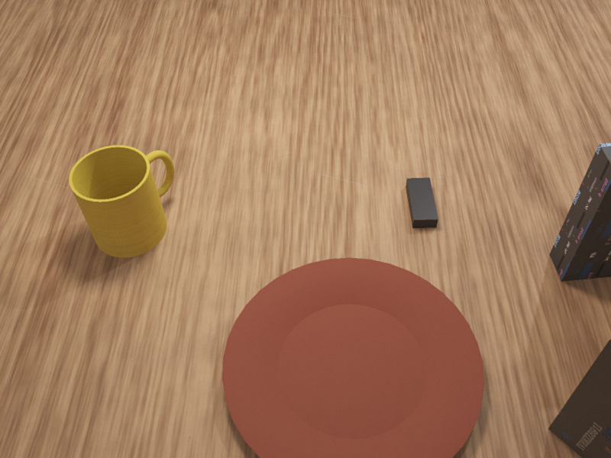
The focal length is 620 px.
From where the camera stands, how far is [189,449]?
596 millimetres

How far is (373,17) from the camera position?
1.068 metres

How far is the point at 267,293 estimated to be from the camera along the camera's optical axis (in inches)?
27.20

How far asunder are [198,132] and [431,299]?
1.370 ft

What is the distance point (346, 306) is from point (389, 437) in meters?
0.152

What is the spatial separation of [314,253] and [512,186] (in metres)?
0.277

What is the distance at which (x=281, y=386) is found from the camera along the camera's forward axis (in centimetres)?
63.1

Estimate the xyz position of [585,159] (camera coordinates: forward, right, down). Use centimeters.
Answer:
(83.3, 37.4, -9.2)

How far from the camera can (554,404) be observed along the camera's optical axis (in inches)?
24.24

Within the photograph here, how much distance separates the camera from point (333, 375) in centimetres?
63.7

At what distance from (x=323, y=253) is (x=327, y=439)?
0.227 metres

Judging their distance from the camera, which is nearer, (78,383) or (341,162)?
(78,383)

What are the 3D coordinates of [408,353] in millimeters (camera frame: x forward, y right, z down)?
(651, 107, 130)

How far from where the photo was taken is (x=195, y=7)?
1.103m

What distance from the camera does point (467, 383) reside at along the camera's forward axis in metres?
0.617

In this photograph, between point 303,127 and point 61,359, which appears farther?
point 303,127

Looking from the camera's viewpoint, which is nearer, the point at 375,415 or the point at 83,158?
the point at 375,415
